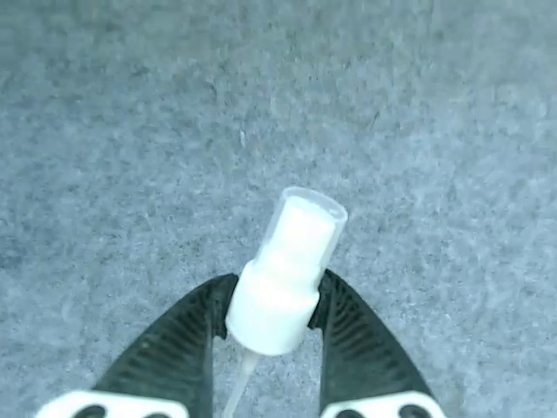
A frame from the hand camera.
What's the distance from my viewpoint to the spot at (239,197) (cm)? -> ~21.4 cm
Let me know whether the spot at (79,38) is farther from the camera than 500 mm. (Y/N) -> N
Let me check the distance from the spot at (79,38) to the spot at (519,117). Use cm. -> ~23.8 cm
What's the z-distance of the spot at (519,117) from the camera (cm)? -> ~20.7 cm
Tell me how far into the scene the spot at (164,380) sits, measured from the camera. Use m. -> ~0.079 m
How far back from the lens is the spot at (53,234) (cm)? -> ~21.7 cm
